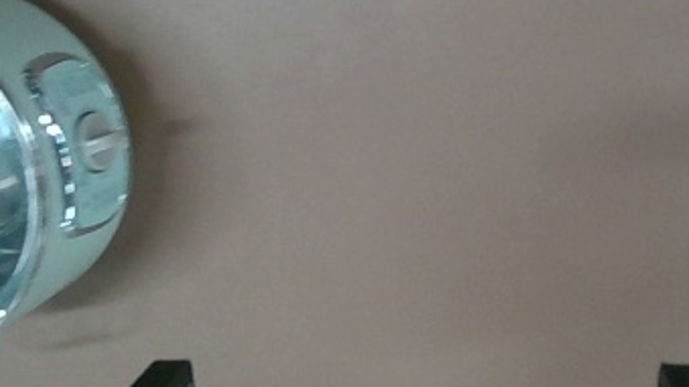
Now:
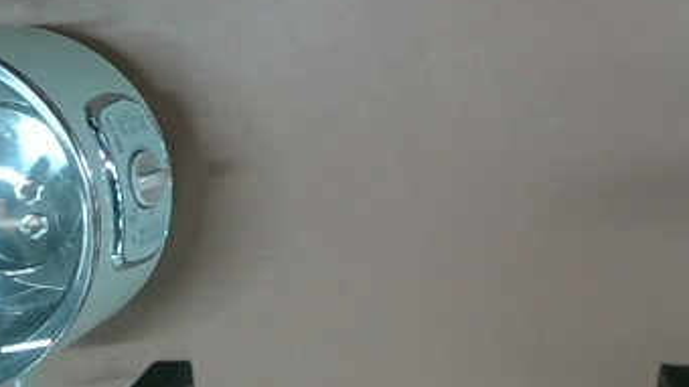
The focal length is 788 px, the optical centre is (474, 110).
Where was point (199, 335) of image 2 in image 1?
[168, 298]
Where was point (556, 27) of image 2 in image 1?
out of view
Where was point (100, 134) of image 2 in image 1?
[42, 97]
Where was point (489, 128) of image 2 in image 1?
[457, 79]
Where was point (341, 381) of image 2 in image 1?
[314, 341]
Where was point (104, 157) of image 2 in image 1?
[47, 120]
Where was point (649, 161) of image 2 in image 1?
[625, 109]
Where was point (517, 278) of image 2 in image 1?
[491, 233]
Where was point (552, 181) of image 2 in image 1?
[524, 133]
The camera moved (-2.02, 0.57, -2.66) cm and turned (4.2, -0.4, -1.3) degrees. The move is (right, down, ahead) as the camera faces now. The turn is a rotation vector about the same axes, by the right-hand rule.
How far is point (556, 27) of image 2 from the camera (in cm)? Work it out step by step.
Match in image 1: out of view, so can't triangulate
Estimated depth ≈ 61.3 cm
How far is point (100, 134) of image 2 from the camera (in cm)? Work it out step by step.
Match in image 1: (42, 97)
Lens distortion: small
Without the rotation = (42, 97) rotated by (-4.2, 0.4, 1.3) degrees = (48, 145)
Parallax in x = 48 − 100 = -52 px
Pixels from centre = 48 − 474 = -426 px
Depth = (focal length × move right − pixels from centre × move ahead) ÷ parallax = (788 × (-2.02) − (-426) × (-2.66)) ÷ (-52) = (-1591.76 − 1133.16) ÷ (-52) = -2724.92 ÷ (-52) = 52.4 cm
